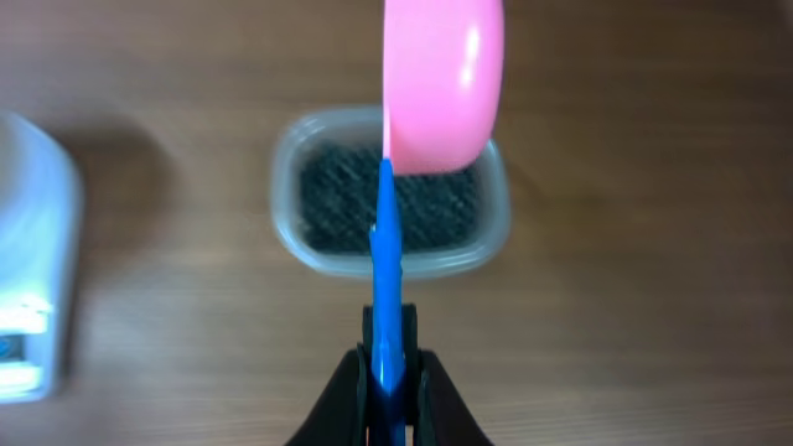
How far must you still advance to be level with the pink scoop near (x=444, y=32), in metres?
approximately 0.051 m

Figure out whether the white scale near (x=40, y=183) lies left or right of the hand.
left

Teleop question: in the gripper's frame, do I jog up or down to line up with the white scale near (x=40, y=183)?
down

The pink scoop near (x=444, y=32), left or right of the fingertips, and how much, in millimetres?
right: 14 mm

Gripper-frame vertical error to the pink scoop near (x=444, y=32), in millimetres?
up: 73 mm

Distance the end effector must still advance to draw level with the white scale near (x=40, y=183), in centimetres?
approximately 20.8 cm

